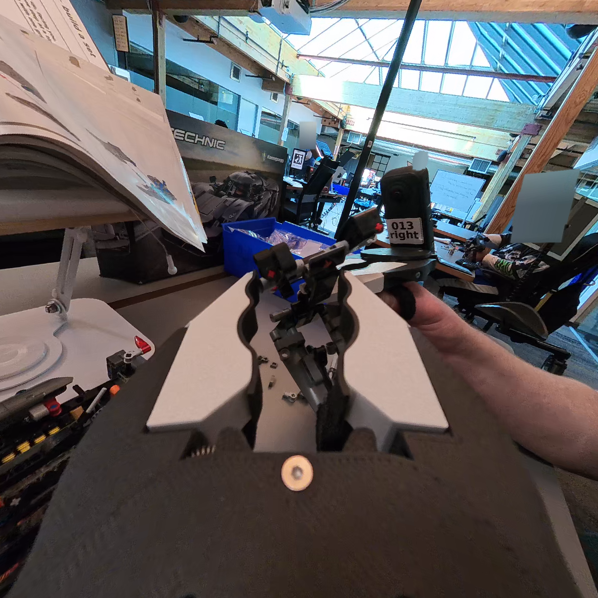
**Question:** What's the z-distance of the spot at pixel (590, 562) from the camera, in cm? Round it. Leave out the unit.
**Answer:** 28

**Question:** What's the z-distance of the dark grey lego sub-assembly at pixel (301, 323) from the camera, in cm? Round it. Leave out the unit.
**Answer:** 21

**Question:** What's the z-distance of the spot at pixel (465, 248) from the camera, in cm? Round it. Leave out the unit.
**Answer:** 209

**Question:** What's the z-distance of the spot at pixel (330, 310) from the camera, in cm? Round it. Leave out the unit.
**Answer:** 21

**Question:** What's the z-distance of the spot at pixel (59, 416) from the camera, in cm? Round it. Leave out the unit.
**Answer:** 20

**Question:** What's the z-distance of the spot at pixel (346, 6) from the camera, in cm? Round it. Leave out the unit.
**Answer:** 342

